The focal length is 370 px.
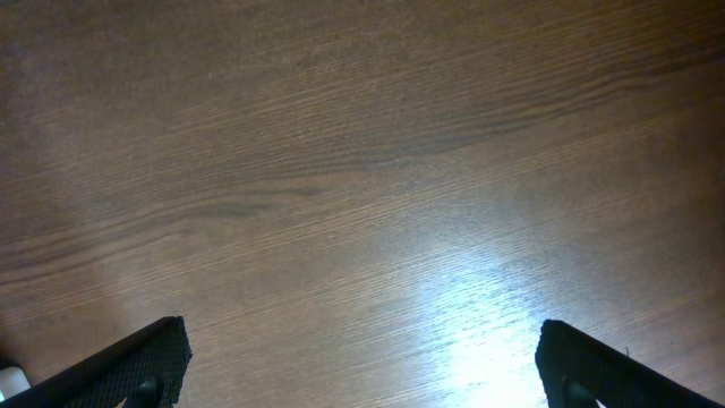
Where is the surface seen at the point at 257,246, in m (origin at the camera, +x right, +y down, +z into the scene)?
(-0.074, 0.032, 0.270)

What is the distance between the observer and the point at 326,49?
25.4 cm

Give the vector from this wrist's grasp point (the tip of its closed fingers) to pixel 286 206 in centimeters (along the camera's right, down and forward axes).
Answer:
(-5.3, -3.2, 17.3)

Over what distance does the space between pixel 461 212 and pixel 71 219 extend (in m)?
0.28

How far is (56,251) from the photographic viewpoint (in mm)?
256

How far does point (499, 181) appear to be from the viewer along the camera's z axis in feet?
0.92

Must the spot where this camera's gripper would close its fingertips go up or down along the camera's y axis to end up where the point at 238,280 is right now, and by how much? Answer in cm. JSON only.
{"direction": "down", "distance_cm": 2.3}

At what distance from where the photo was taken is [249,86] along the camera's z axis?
252mm

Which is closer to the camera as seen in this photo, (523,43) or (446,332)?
(523,43)

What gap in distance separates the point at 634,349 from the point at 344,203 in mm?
287

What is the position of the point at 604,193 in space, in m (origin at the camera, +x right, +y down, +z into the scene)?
(0.196, -0.008, 0.292)

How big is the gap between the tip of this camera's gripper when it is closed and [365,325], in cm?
20.3

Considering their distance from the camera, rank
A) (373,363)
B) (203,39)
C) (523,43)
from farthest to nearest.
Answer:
1. (373,363)
2. (523,43)
3. (203,39)

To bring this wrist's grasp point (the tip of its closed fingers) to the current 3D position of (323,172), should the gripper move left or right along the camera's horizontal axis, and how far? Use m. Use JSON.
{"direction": "left", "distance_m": 0.026}

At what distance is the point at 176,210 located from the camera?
26.0cm

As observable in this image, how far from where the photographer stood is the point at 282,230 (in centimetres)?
27.0

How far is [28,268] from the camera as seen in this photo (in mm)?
256

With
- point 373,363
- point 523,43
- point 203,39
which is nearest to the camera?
point 203,39

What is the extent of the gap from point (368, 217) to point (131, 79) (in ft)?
0.61

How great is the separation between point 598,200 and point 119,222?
363mm

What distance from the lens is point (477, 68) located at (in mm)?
266

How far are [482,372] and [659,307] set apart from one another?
16.6 centimetres

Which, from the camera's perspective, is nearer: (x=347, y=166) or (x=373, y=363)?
(x=347, y=166)

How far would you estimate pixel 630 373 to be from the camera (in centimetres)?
6.5

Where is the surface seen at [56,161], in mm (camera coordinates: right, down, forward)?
(-205, -28, 246)

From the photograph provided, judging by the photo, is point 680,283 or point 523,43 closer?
point 523,43

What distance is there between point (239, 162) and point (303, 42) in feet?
0.31
